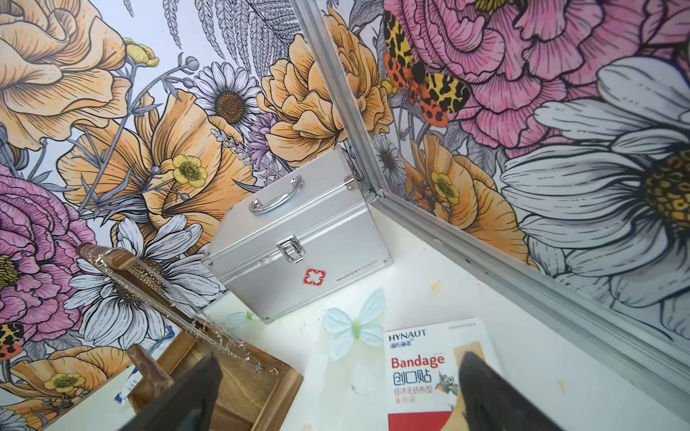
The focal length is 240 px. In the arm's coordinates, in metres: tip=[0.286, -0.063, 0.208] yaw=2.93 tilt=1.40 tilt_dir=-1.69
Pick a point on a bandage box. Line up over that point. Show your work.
Bandage box: pixel (421, 369)
Spot straight below the gripper: below the image
Gap right in the image ≈ 0.007 m
Gap up in the image ≈ 0.060 m
Image right, in the arm's axes = (cos(yaw), sin(yaw)) = (cos(2.93), sin(2.93)) = (-0.978, 0.210)
Image up, in the arm's axes = (-sin(yaw), cos(yaw)) = (-0.210, -0.978)
Move = gap right × image right + gap up × image up = 0.007 × (-0.978, 0.210) + 0.060 × (-0.210, -0.978) = (-0.019, -0.057) m
Goal = tip + move = (0.286, -0.063) + (-0.019, -0.057) = (0.267, -0.120) m
Length of the move = √((-0.019)² + (-0.057)²) = 0.060 m
Lined up already (within 0.02 m)? 0.060 ≥ 0.02, so no
